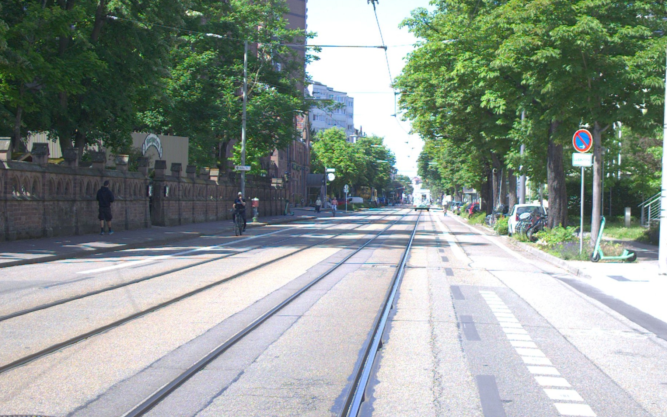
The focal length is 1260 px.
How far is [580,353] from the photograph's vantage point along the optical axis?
12378 mm

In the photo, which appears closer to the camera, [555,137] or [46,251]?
[46,251]

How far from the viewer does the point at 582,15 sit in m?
32.4

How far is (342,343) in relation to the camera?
41.3 feet

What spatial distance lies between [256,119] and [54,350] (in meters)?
67.1

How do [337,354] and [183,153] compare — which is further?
[183,153]

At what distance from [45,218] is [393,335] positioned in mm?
25697

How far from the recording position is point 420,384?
10.1m

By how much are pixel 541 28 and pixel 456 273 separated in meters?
10.4

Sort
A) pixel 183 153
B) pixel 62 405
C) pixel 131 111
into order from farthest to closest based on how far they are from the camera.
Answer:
1. pixel 183 153
2. pixel 131 111
3. pixel 62 405

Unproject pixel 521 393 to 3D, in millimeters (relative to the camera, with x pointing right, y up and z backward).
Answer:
(1437, -1409, -9663)

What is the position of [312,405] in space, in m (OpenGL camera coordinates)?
(-0.15, -1.42, -9.19)

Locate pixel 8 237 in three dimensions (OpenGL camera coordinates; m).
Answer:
(-8.48, -0.77, -32.91)

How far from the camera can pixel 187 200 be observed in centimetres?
5867

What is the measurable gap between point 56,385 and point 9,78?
35825mm

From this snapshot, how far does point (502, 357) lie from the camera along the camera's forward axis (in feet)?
38.8

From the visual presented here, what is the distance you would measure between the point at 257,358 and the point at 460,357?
1904 millimetres

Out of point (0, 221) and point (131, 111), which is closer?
point (0, 221)

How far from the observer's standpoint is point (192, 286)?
64.8 ft

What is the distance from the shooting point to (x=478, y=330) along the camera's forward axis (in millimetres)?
14082

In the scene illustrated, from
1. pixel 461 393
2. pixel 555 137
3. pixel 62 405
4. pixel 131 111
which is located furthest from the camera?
pixel 131 111

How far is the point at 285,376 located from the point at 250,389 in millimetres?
569

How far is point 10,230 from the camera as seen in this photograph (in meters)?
34.3
